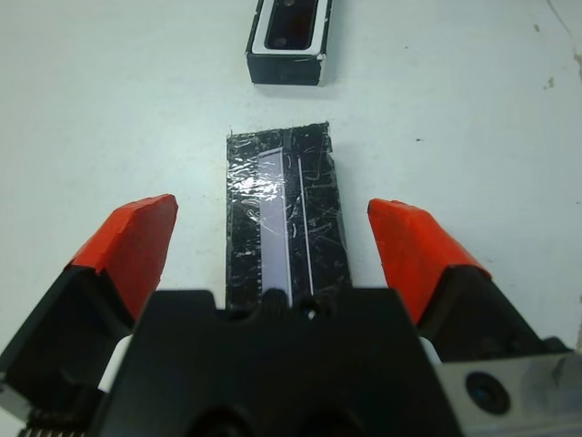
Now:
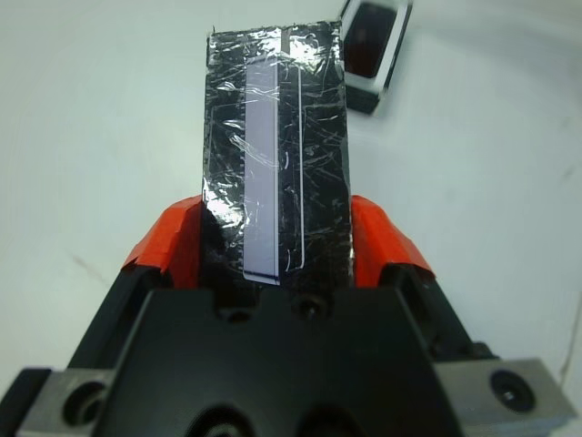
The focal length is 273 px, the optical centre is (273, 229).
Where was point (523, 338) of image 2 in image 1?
[530, 275]
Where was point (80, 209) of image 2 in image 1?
[59, 252]
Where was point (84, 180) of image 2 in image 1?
[57, 223]
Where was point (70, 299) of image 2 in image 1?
hidden
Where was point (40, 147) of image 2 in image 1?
[13, 202]
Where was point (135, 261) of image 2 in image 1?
on the gripper
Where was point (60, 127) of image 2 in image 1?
[26, 179]
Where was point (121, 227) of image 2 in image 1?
hidden
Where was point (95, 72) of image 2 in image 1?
[45, 116]
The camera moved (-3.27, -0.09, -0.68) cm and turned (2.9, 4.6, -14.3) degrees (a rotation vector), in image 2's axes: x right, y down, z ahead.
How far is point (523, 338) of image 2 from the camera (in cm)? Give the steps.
In image 1: (530, 275)
Lens distortion: small
Without the rotation = (530, 275) rotated by (-2.9, -4.6, 14.3) degrees = (476, 342)
Shift in x = 476 - 523 = -47 px
Pixels from centre = 476 - 273 = 203 px
Depth = (focal length * move right - pixels from centre * move ahead) / shift = (273 * (-3.27) - 203 * (-0.68)) / (-47) = (-892.71 - (-138.04)) / (-47) = -754.67 / (-47) = 16.1 cm
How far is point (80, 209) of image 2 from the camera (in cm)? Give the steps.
In image 1: (59, 252)
Lens distortion: small
Without the rotation = (59, 252) rotated by (-2.9, -4.6, 14.3) degrees = (20, 208)
Shift in x = 20 - 80 = -60 px
Pixels from centre = 20 - 273 = -253 px
Depth = (focal length * move right - pixels from centre * move ahead) / shift = (273 * (-3.27) - (-253) * (-0.68)) / (-60) = (-892.71 - 172.04) / (-60) = -1064.75 / (-60) = 17.7 cm
